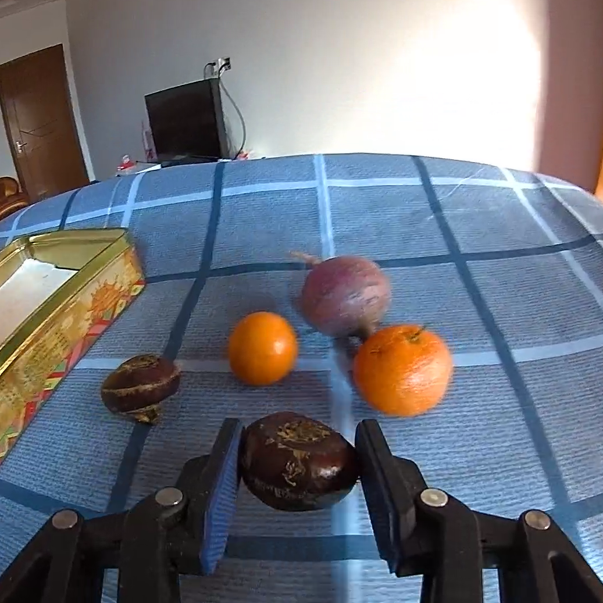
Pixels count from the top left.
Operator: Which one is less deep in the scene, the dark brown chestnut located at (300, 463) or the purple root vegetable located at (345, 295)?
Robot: the dark brown chestnut
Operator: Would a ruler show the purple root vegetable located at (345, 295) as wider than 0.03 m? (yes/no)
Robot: yes
